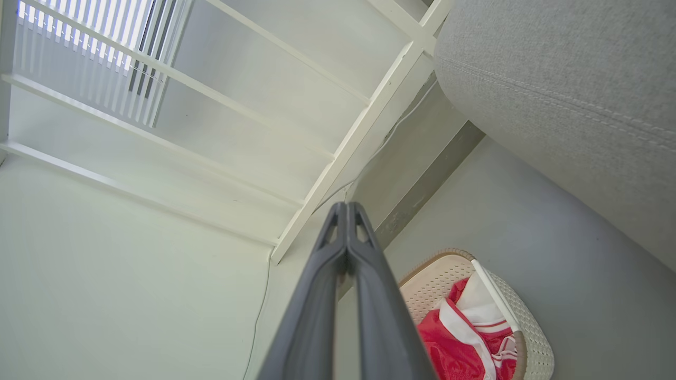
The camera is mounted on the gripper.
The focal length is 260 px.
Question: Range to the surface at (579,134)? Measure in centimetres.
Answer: 17.8 centimetres.

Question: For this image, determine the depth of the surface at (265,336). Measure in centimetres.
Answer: 86.8 centimetres.

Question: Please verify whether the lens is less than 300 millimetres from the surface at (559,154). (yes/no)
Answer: Yes.

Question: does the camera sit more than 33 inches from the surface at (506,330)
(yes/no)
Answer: No.

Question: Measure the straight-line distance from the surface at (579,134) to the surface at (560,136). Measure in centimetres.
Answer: 2.1 centimetres.

